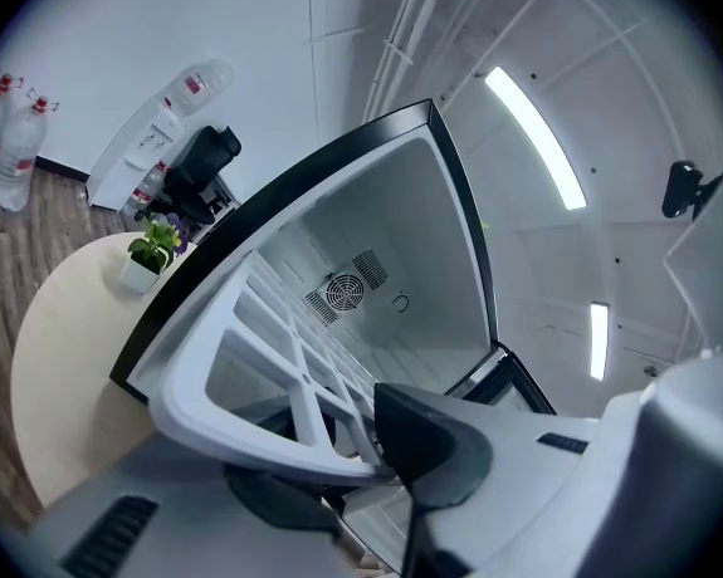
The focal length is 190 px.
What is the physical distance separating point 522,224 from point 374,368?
3261mm

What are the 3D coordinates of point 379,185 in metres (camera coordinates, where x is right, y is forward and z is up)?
(0.027, 0.264, 0.155)

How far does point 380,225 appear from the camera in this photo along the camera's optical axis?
0.369 metres

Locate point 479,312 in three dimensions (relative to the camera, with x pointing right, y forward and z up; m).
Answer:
(0.182, 0.267, -0.035)

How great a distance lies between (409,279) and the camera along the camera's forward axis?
0.444 meters

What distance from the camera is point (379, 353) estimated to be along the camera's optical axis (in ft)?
1.495

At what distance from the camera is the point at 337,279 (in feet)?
1.224

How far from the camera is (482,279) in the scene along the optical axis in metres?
0.232

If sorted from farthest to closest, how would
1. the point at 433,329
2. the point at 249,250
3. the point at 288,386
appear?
the point at 433,329
the point at 249,250
the point at 288,386

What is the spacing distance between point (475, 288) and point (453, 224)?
98mm

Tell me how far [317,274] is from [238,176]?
8.456 feet

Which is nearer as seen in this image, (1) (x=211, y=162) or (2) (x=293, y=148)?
(1) (x=211, y=162)

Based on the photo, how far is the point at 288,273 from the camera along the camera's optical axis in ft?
1.123

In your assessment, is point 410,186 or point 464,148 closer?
point 410,186

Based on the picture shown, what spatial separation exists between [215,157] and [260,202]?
87.28 inches

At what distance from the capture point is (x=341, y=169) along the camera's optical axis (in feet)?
0.432

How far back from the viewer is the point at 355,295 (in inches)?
15.77

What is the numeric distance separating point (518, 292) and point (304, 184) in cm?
431.3

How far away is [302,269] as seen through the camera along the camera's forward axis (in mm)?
350

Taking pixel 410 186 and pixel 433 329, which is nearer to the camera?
pixel 410 186

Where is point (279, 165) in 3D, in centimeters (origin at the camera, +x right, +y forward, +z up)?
(-116.5, 235.1, 181.3)

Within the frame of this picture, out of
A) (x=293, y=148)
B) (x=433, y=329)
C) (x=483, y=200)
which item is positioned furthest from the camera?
(x=483, y=200)

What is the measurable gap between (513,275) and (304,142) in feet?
13.623
